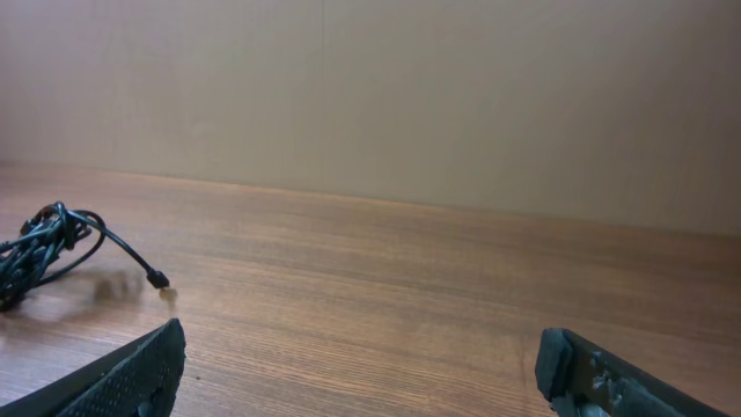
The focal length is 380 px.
**Is the small black plug near (158, 279) less than 80 centimetres from the gripper's fingertips? Reply YES or NO.**
YES.

